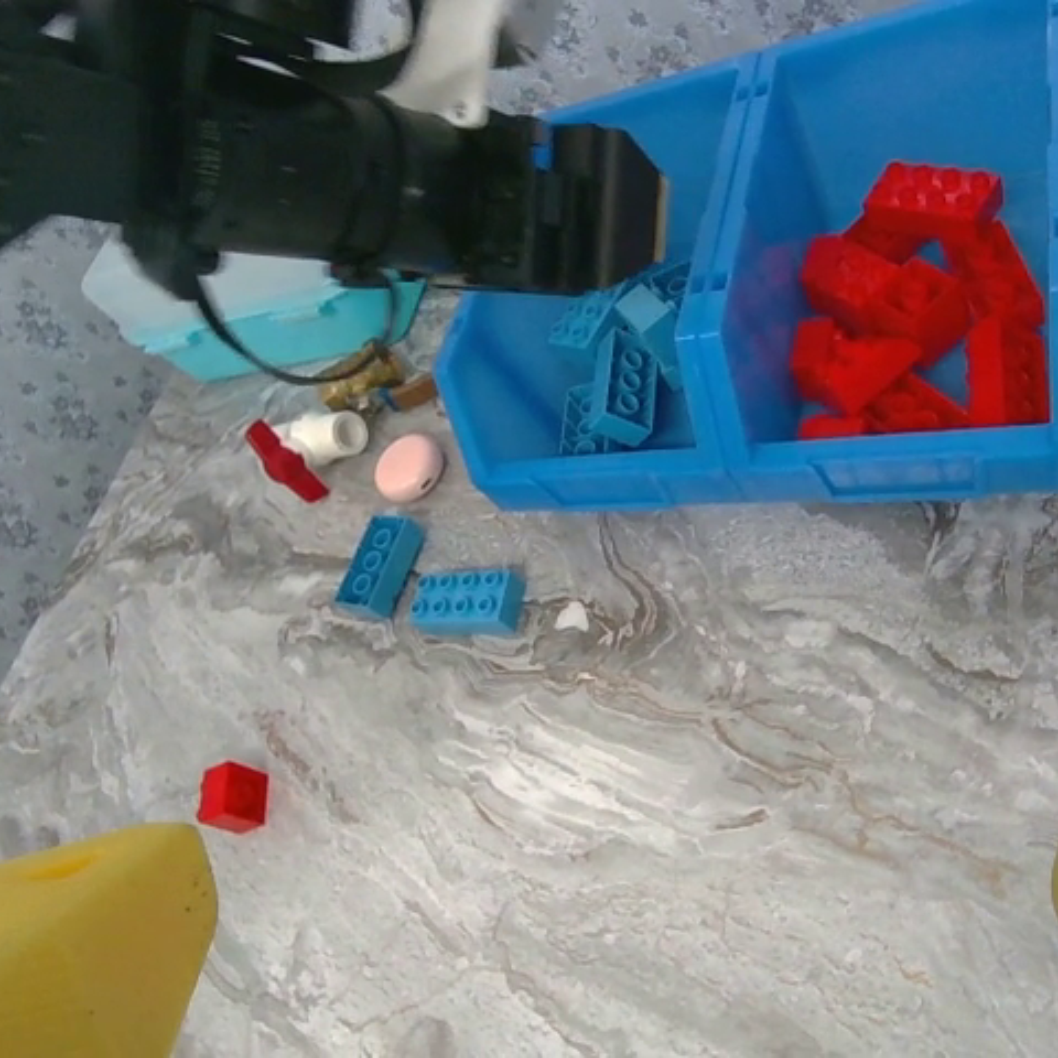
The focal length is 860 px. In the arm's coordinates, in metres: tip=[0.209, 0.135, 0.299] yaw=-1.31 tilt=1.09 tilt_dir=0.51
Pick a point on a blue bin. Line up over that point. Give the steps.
Blue bin: pixel (909, 468)
Spot straight below the gripper: (977, 1026)
Offset right in the picture ≈ 0.025 m (measured parallel to the ground, though from here the point appears left of the landing spot)
Offset up in the picture ≈ 0.207 m
Picture right, in the arm's axes = (cos(yaw), sin(yaw)) = (cos(-1.31), sin(-1.31)) = (0.258, -0.966)
Picture up, in the arm's axes = (-sin(yaw), cos(yaw)) = (0.966, 0.258)
Move = offset right · picture right + offset up · picture up = 0.025 · (0.258, -0.966) + 0.207 · (0.966, 0.258) = (0.206, 0.029) m
Goal = tip + move = (0.209, 0.135) + (0.206, 0.029) = (0.415, 0.164) m
Distance to move = √(0.206² + 0.029²) = 0.208 m
Already lined up (within 0.02 m)? 0.208 ≥ 0.02, so no
